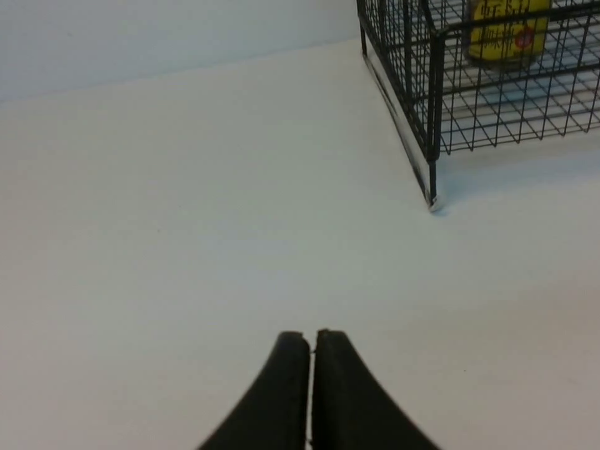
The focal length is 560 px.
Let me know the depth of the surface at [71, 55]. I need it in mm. around 536mm
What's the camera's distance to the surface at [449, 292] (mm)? around 307mm
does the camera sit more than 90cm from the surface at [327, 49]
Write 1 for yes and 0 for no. 0
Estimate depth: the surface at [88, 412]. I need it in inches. around 10.9in
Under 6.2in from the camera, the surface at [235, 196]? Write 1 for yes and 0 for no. 0
